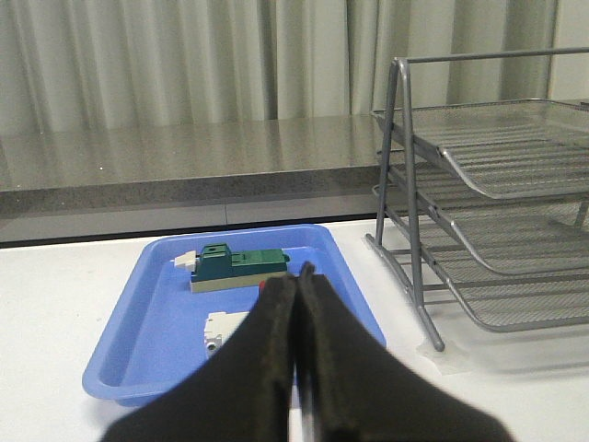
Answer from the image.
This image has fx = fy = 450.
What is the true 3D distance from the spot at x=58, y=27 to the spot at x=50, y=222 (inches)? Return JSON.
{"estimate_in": 22.6}

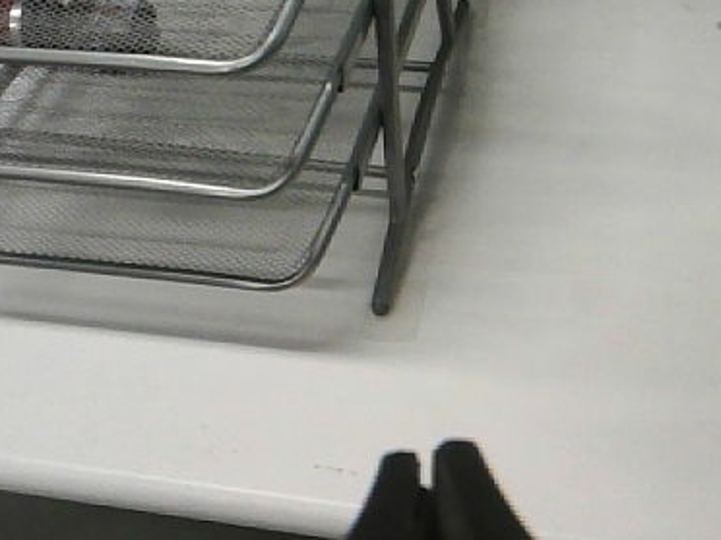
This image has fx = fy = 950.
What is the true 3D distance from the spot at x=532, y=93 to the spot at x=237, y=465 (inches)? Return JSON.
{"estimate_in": 12.1}

